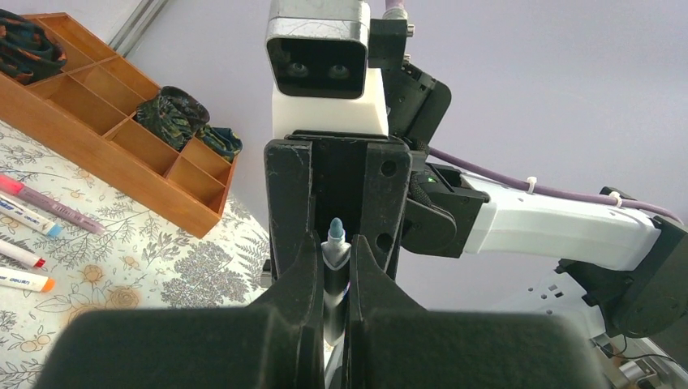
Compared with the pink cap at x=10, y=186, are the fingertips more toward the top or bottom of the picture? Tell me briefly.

The fingertips are nearer the bottom of the picture than the pink cap at x=10, y=186.

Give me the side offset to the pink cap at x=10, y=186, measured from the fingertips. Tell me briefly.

About 12.6 inches left.

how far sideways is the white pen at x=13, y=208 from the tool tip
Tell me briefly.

About 12.0 inches left.

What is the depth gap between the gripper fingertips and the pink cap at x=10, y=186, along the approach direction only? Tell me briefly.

Estimated 5.5 inches.

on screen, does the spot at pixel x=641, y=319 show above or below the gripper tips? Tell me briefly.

The spot at pixel x=641, y=319 appears below the gripper tips in the photo.

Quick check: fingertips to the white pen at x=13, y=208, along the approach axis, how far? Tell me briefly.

4.5 inches or so.

